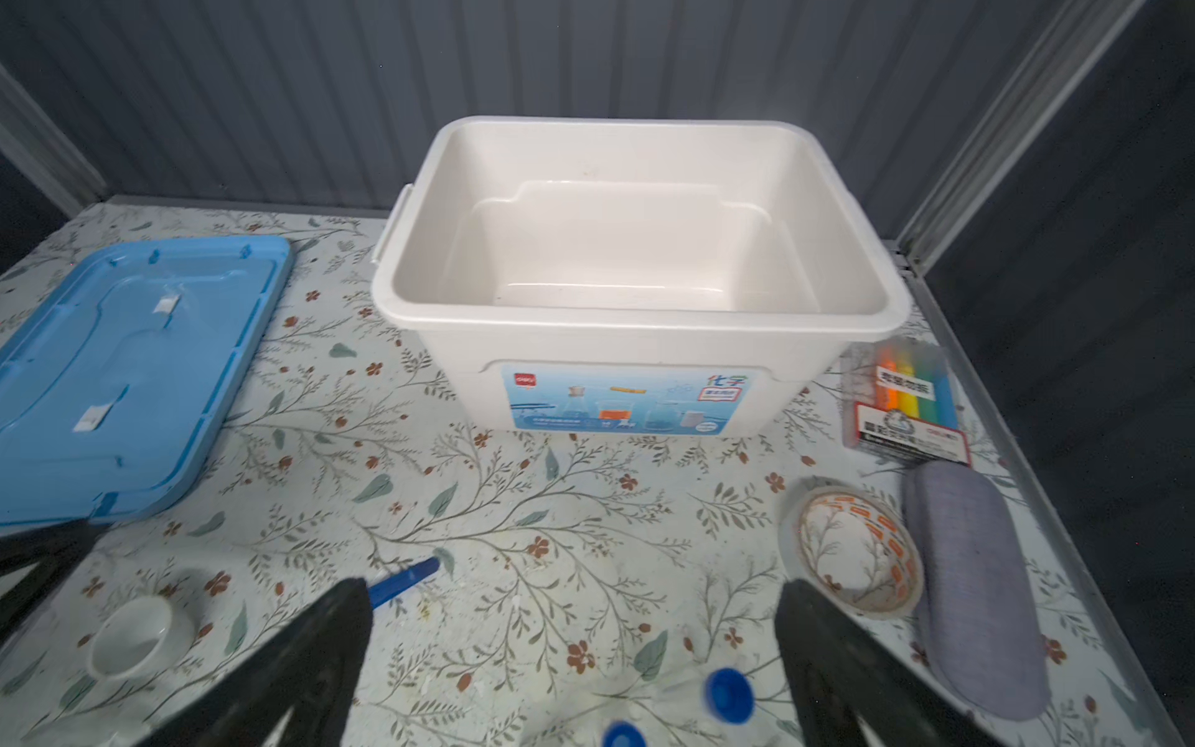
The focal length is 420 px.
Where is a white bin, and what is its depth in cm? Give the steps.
Position in the image: (583, 343)
Edge pixels: (374, 272), (903, 282)
Size in pixels = sqrt((903 - 374)**2 + (282 - 272)**2) = 529 px
Real size ~ 32.5 cm
Depth = focal length * real size / size in pixels = 420 * 32.5 / 529 = 25.8 cm
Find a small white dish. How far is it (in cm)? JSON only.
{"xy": [132, 636], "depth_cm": 28.0}
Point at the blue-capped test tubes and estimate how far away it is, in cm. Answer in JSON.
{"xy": [729, 695], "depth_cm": 27.7}
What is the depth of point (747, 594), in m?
0.314
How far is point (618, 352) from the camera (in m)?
0.274
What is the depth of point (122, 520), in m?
0.335
